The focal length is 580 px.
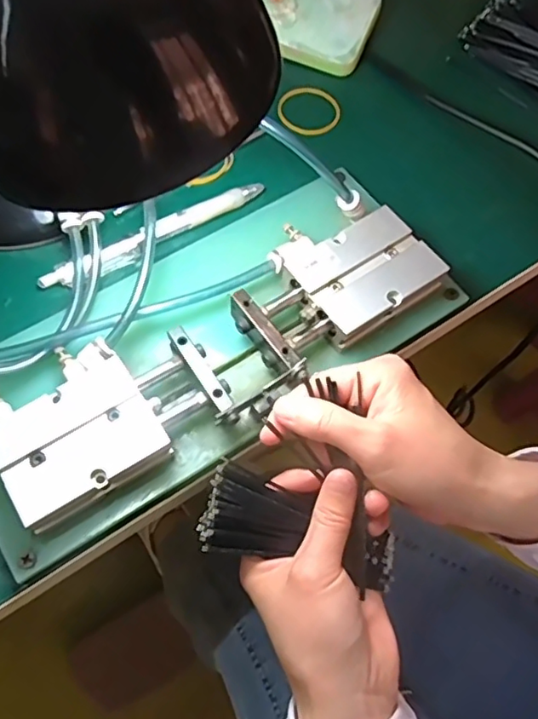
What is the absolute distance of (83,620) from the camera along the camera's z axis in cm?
91.4

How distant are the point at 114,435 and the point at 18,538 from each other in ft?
0.21

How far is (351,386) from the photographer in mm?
288

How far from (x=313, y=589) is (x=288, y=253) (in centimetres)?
17.7

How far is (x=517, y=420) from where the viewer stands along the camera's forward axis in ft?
3.48

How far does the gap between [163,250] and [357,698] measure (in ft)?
0.86

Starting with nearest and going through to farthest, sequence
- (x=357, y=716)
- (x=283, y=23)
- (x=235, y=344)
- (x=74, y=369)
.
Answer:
1. (x=357, y=716)
2. (x=74, y=369)
3. (x=235, y=344)
4. (x=283, y=23)

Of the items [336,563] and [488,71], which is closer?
[336,563]

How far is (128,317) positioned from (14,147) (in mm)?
126

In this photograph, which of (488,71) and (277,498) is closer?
(277,498)

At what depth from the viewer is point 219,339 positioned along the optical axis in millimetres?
320

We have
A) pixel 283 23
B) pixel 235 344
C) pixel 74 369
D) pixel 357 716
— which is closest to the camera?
pixel 357 716

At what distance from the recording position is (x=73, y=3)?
159 millimetres

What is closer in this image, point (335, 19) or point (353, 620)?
point (353, 620)

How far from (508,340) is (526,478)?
3.146 ft

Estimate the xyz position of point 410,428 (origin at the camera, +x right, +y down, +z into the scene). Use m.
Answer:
(0.066, 0.032, 0.271)

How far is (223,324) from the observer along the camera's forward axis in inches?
12.71

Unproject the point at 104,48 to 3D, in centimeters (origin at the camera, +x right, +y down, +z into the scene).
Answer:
(-4.7, -8.8, 16.6)

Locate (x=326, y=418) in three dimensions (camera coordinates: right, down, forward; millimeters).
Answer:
(27, 28, 270)

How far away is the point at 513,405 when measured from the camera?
3.400 ft

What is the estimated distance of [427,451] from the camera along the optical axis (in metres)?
0.27

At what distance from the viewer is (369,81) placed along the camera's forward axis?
0.43 m

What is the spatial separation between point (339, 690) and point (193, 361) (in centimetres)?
16.6
